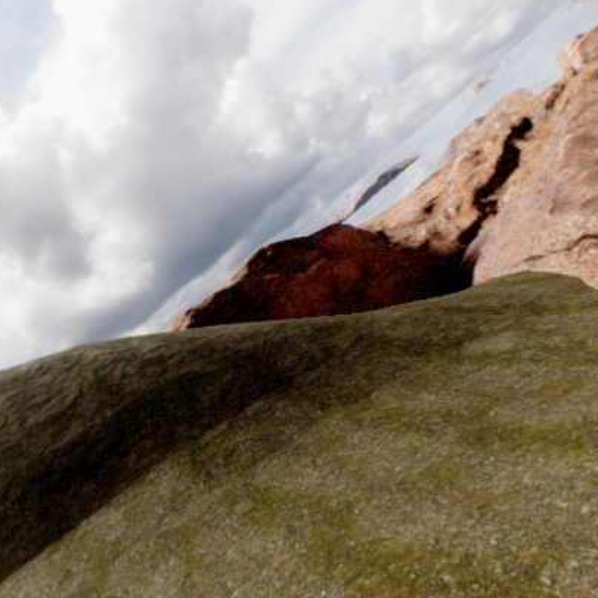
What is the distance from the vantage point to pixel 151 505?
9.27 m

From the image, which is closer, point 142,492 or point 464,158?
point 142,492

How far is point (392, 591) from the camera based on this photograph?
16.5 ft

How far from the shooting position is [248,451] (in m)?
10.1

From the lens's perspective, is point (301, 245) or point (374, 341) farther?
point (301, 245)

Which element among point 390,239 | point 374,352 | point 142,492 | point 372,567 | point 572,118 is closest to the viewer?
point 372,567

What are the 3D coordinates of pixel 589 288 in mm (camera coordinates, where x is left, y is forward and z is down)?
(-7972, 13818, -244)

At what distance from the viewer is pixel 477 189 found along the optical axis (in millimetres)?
40072

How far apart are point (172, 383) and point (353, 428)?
5.75 meters

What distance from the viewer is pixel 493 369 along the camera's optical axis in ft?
34.6

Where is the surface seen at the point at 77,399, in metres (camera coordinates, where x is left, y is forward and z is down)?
(6.48, 13.16, 2.94)

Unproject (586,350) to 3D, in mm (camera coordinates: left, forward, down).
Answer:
(-5603, 9761, 1045)

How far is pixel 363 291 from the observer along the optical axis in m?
30.6

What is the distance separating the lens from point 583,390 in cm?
821

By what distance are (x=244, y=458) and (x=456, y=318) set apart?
786 cm

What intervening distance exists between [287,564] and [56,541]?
603cm

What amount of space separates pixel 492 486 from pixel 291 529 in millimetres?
2964

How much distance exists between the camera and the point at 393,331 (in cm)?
1440

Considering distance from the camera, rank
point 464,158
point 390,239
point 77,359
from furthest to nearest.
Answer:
point 464,158
point 390,239
point 77,359

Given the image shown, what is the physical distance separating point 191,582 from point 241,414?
16.1 ft

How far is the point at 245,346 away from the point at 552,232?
38.8 ft

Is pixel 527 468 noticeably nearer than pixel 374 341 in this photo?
Yes

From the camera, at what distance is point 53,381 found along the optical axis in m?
14.6
